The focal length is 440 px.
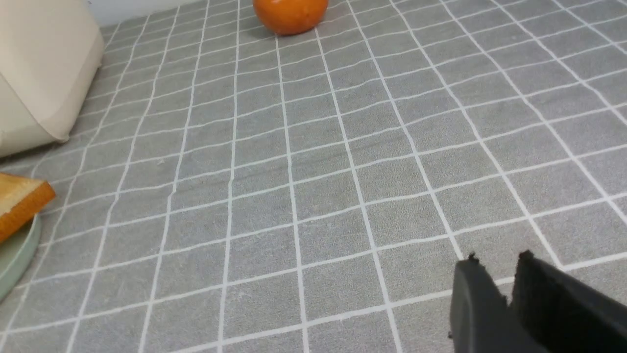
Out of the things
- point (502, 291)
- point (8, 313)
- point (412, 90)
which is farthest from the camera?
point (412, 90)

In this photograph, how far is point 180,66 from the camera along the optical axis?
53.9 cm

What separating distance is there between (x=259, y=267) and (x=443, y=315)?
0.118m

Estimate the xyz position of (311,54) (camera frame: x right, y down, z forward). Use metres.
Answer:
(-0.013, -0.143, 0.488)

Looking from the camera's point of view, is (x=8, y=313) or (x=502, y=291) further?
(x=8, y=313)

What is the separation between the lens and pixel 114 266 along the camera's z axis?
1.039 feet

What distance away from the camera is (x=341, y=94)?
417mm

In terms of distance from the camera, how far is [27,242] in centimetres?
32.9

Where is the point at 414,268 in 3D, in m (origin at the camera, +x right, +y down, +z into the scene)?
(0.054, 0.050, 0.264)

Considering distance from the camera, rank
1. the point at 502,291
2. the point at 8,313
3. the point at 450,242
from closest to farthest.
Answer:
the point at 502,291, the point at 450,242, the point at 8,313

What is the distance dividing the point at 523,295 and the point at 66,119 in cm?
46.5

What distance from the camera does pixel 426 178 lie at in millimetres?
315

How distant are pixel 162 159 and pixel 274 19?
0.207 m

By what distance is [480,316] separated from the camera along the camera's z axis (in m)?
0.085

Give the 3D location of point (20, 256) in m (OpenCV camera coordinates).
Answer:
(-0.219, 0.052, 0.323)

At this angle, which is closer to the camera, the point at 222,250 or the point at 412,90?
the point at 222,250

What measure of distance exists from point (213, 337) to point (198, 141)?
20.6cm

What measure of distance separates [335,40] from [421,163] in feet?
0.759

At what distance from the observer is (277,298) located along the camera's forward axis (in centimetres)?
26.8

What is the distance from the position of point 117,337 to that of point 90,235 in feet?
0.348

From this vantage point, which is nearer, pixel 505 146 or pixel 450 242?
pixel 450 242

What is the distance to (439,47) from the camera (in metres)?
0.439

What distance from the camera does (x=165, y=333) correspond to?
267mm
